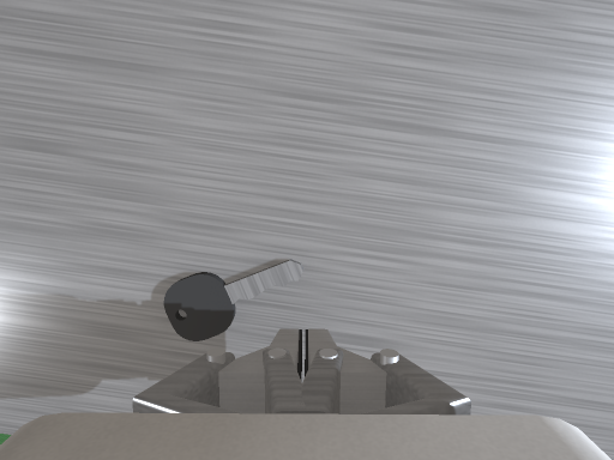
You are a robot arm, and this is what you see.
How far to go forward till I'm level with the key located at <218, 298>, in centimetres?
Around 1.9cm to go.
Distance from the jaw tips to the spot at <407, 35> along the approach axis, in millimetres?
About 22mm along the axis.
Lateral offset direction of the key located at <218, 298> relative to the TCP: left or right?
Left, that's it.
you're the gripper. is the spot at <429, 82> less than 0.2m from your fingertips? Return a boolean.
True
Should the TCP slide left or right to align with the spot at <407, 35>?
Right for the spot at <407, 35>.
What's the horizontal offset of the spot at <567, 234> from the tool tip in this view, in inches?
Around 3.6in to the right.
